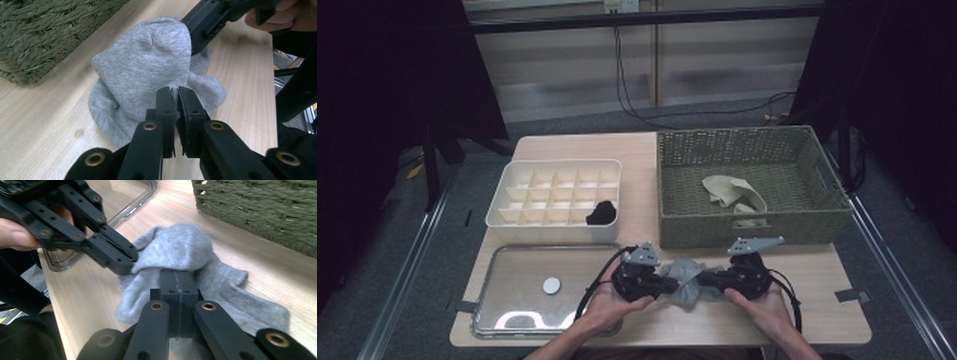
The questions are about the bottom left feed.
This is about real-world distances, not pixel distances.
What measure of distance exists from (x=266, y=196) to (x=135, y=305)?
116 mm

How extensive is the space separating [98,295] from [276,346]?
16.1 cm

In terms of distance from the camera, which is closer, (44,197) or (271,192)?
(271,192)

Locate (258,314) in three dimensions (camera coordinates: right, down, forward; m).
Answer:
(0.056, 0.025, 0.090)

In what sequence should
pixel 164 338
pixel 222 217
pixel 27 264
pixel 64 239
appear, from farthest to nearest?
pixel 27 264
pixel 222 217
pixel 64 239
pixel 164 338

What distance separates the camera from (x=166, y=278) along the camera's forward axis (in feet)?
0.302

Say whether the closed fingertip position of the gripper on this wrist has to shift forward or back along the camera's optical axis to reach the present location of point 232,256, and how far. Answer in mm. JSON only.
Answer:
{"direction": "forward", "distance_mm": 29}

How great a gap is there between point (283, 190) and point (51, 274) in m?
0.269

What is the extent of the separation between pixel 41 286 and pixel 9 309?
0.792 feet

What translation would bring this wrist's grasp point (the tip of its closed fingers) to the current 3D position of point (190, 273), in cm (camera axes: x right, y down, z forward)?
(1.2, -0.4, -0.9)

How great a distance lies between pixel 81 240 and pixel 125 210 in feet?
0.423

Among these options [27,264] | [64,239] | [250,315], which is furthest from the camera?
[27,264]

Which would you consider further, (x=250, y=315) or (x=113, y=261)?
(x=113, y=261)

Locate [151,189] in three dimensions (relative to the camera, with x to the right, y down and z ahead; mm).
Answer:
(-10, -120, 242)

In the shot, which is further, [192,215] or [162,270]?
[192,215]

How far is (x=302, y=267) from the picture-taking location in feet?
0.382

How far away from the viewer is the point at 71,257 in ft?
0.726

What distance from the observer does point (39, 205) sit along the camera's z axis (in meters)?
0.128

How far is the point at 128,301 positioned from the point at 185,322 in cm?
3.6

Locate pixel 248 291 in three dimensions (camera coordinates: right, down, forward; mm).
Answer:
(63, 15, 113)

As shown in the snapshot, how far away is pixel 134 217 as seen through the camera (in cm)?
22.5

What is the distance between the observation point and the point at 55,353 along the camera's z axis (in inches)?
8.65

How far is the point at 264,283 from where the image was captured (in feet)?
0.394

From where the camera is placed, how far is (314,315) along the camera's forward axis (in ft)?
0.329

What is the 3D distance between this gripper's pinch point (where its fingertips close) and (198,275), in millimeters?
23

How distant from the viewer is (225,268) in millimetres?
118

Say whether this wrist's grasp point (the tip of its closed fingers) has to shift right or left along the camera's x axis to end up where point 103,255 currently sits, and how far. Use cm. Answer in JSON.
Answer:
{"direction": "left", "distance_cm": 5.5}
